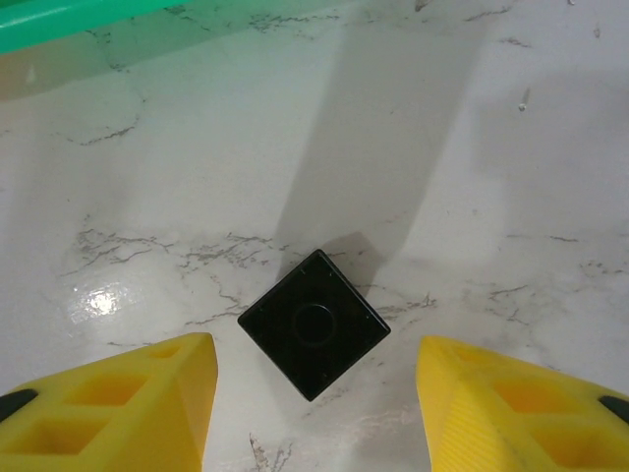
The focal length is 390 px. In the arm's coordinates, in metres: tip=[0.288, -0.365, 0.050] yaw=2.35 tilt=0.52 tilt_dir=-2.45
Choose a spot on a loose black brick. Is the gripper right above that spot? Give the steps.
Loose black brick: pixel (314, 325)
Spot straight below the gripper: (314, 337)
Error right in the picture: about 0.001 m
Error up in the picture: about 0.004 m
Picture right, in the arm's axes = (cos(yaw), sin(yaw)) = (cos(2.35), sin(2.35)) = (-0.703, 0.711)
Picture up, in the arm's axes = (-sin(yaw), cos(yaw)) = (-0.711, -0.703)
Move = error right * picture right + error up * picture up = 0.001 * (-0.703, 0.711) + 0.004 * (-0.711, -0.703) = (-0.004, -0.002) m
Goal = tip + move = (0.288, -0.365) + (-0.004, -0.002) = (0.284, -0.367) m
Distance to move = sqrt((-0.004)^2 + (-0.002)^2) = 0.004 m
Lined up (within 0.02 m)? 0.004 < 0.02, so yes
